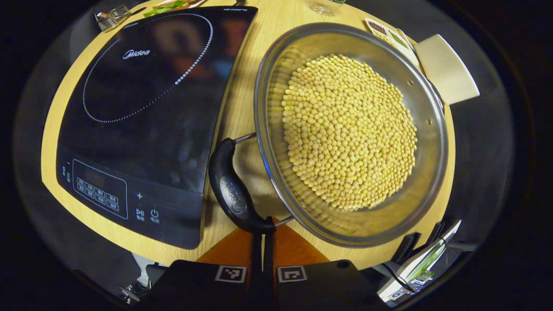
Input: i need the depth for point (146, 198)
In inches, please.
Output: 4.3
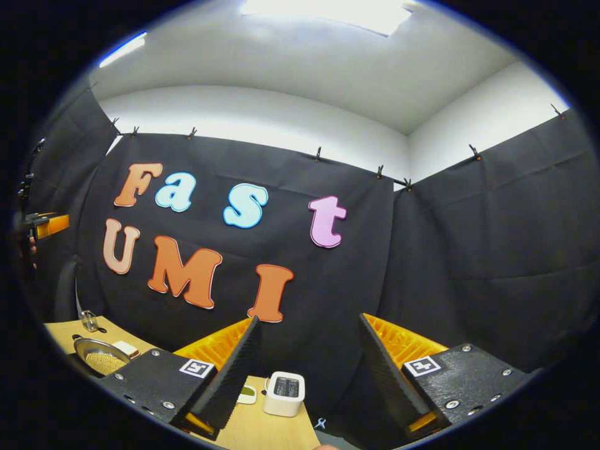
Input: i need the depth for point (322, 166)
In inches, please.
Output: 33.0
